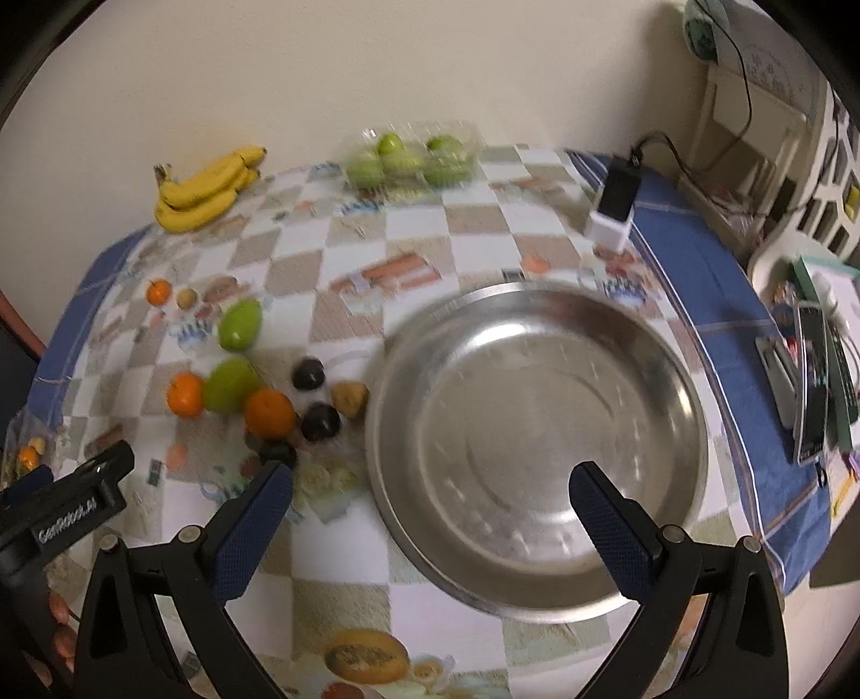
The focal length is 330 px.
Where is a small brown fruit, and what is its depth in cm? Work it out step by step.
Location: (350, 398)
Endpoints: (349, 380), (349, 419)
Size in pixels = 419 - 380 = 39 px
True size ≈ 2.6 cm
Distance = focal length · true size / size in pixels = 330 · 2.6 / 39 = 22.0 cm
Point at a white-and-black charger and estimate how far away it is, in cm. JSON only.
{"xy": [616, 207], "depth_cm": 27.7}
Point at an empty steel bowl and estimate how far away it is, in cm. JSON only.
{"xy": [538, 441], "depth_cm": 21.3}
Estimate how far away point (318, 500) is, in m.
0.201
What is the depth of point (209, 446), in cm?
22.4
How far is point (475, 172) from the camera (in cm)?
39.6
